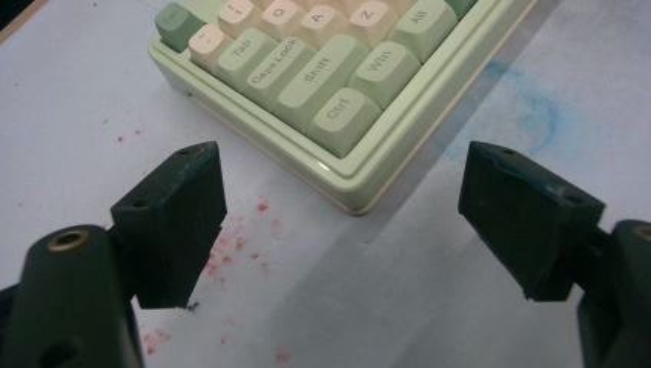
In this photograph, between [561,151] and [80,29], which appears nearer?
[561,151]

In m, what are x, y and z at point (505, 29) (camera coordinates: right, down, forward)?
(0.072, -0.062, 0.132)

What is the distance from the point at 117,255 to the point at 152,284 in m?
0.010

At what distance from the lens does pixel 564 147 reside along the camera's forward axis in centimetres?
11.4

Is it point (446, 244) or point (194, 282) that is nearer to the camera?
point (194, 282)

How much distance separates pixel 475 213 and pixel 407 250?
0.096ft

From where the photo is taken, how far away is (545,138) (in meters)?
0.117

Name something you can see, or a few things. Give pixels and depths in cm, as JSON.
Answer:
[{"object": "keyboard", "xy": [307, 69], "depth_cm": 12.6}]

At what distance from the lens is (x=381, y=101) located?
0.385ft

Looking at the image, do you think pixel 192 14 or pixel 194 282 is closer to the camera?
pixel 194 282

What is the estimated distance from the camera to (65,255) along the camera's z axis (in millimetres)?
65

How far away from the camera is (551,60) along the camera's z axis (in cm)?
12.9

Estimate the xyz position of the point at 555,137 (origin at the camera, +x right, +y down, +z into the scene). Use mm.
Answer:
(81, -17, 116)

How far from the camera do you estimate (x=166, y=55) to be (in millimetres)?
161

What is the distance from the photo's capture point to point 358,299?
11.4 cm

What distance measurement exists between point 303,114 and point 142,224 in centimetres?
6.7

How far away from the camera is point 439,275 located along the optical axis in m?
0.110

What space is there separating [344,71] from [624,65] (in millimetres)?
101
